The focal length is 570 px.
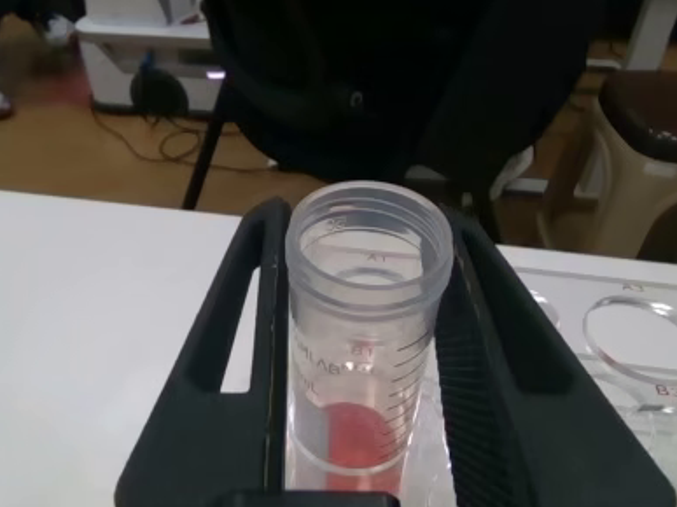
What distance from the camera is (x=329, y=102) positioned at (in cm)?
77.9

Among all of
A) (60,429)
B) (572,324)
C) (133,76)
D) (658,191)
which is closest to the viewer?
(60,429)

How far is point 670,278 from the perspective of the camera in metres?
0.272

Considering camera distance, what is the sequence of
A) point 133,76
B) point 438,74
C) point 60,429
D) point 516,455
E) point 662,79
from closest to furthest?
point 516,455
point 60,429
point 438,74
point 662,79
point 133,76

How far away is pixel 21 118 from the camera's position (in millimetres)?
1911

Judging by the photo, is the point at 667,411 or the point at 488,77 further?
the point at 488,77

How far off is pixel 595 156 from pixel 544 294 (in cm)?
112.4

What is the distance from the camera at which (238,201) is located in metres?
1.541

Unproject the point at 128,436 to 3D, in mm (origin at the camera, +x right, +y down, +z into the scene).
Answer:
(-77, 67, 204)

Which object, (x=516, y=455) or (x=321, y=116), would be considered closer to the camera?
(x=516, y=455)

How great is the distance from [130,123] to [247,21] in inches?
45.68

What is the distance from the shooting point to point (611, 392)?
8.75 inches

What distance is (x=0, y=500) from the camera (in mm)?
184

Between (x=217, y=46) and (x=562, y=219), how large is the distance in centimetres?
83.9

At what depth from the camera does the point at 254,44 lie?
2.950 feet

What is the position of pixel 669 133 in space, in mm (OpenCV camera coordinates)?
(513, -186, 897)

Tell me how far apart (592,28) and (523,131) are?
0.181 metres

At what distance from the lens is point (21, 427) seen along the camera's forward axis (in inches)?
8.07

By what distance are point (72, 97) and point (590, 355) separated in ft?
7.176

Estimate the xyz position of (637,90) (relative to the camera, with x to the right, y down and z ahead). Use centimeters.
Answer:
(52.2, -28.6, 100.6)

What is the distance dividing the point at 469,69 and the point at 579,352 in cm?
56.0

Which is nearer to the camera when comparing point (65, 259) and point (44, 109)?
point (65, 259)

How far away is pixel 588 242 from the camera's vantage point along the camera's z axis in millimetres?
1029
